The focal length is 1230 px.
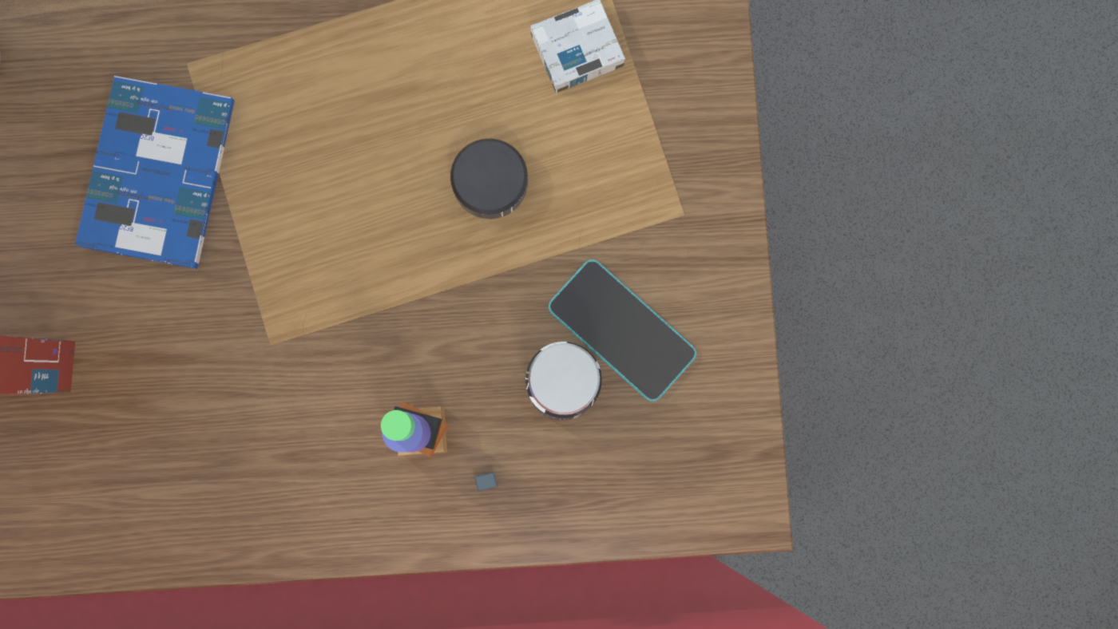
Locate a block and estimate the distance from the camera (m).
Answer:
[485,481], 1.326 m

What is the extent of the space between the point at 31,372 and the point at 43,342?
0.117 feet

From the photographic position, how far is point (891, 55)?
7.357ft

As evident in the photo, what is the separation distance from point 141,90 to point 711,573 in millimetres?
1040

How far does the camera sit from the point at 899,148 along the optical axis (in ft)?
7.295

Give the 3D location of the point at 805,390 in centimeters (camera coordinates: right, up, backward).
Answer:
(43.4, -13.4, -217.3)

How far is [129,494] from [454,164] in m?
0.504

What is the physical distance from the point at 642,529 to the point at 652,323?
0.739ft

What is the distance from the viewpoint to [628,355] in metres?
1.356

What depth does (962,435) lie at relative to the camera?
7.113 feet

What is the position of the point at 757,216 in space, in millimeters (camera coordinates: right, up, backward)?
(223, 110, -1383)

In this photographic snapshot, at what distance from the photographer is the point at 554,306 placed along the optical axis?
53.58 inches

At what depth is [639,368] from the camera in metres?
1.354

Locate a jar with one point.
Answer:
(563, 381)

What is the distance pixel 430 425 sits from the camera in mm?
1247

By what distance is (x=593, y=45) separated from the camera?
1371 millimetres
